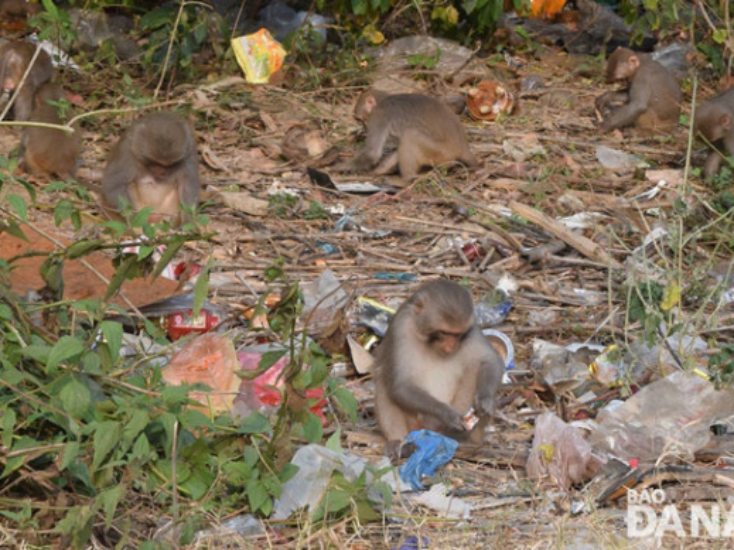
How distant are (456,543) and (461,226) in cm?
443

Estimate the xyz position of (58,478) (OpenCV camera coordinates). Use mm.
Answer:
(-1178, 778, 4909)

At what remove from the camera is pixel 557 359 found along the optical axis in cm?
706

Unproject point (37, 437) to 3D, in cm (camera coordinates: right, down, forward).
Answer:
(-129, 63, 501)

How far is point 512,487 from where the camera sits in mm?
5702

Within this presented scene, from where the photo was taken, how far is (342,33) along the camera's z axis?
41.8 feet

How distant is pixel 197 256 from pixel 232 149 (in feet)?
8.47

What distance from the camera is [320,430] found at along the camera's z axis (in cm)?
523

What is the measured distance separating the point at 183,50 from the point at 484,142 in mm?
2875

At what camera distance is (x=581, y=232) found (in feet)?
30.2

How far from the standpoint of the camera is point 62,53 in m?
12.2

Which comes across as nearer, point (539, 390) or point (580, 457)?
point (580, 457)

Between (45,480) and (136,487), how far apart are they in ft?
1.23

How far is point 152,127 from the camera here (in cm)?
900

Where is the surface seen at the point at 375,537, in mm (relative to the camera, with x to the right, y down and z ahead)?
(33, 1025, 4988)

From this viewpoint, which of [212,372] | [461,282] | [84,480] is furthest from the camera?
[461,282]

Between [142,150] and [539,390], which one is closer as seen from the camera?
[539,390]

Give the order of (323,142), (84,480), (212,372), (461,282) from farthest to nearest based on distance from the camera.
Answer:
(323,142) > (461,282) > (212,372) > (84,480)

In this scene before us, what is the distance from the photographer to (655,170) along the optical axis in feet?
34.7

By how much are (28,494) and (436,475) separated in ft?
5.94

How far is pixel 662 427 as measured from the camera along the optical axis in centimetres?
599

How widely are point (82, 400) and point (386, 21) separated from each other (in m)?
9.02

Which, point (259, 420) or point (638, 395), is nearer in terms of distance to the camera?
point (259, 420)
